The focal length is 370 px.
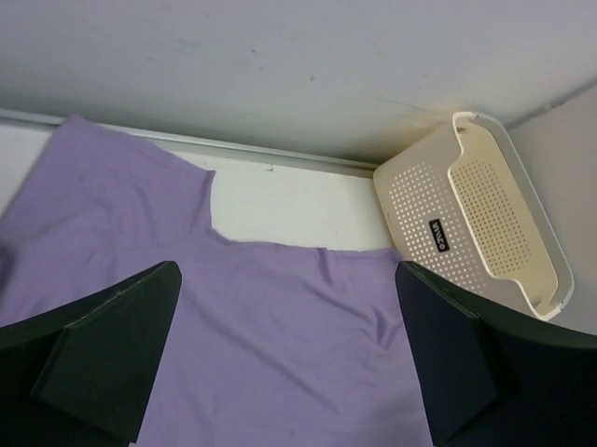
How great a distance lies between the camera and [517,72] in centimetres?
55.4

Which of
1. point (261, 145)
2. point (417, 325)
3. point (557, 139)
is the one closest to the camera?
point (417, 325)

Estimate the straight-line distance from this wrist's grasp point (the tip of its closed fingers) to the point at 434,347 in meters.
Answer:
0.067

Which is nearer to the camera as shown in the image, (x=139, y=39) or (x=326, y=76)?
(x=139, y=39)

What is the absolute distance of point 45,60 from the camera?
35.1 cm

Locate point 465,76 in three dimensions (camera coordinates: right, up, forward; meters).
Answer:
(0.258, 0.221, 0.538)

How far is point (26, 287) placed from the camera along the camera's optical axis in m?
0.335

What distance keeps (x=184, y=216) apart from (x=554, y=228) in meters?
0.701

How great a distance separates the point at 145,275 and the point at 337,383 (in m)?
0.447

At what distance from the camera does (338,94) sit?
1.684 feet

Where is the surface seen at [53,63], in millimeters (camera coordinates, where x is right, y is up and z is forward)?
(-237, 157, 356)

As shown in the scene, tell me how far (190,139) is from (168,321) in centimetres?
41.5

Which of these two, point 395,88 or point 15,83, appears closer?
point 15,83

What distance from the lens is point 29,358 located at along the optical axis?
0.069 metres

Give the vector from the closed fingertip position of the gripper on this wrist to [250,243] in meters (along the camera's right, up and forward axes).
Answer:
(-0.055, -0.011, 0.347)

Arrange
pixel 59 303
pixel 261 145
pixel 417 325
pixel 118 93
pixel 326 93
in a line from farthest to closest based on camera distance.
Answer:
pixel 261 145 > pixel 326 93 > pixel 118 93 > pixel 59 303 > pixel 417 325

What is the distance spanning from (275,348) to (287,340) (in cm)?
2.3

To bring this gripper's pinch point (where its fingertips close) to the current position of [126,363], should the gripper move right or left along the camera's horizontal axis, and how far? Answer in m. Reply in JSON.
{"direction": "left", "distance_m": 0.044}

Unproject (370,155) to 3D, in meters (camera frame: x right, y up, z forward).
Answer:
(0.155, 0.140, 0.737)

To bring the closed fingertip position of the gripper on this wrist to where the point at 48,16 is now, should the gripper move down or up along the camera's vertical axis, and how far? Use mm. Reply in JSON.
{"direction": "up", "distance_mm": 193}

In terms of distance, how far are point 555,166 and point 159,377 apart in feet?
2.574

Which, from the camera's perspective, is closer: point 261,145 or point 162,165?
point 162,165

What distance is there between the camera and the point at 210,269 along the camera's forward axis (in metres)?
0.450

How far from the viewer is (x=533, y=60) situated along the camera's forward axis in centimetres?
53.2

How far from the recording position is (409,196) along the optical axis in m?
0.643

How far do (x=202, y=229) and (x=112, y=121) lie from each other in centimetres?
18.0

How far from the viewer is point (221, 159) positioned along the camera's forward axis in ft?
1.696
